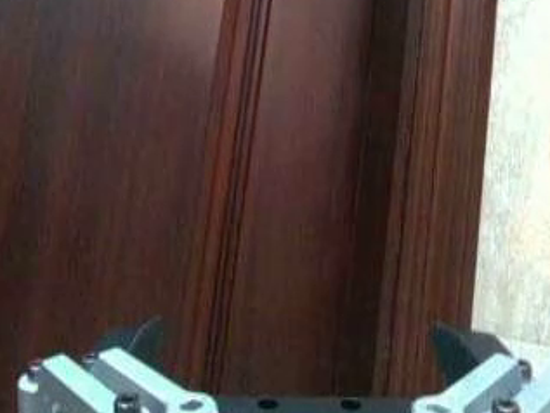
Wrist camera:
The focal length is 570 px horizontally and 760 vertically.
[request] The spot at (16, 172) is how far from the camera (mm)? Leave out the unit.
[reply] 538
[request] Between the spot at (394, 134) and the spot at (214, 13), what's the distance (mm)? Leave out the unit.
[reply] 208
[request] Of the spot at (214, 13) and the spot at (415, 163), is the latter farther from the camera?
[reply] no
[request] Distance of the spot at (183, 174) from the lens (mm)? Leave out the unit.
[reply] 567
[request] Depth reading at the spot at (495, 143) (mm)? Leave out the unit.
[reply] 518
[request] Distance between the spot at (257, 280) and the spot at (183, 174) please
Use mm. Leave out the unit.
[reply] 110
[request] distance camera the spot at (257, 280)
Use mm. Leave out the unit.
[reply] 577
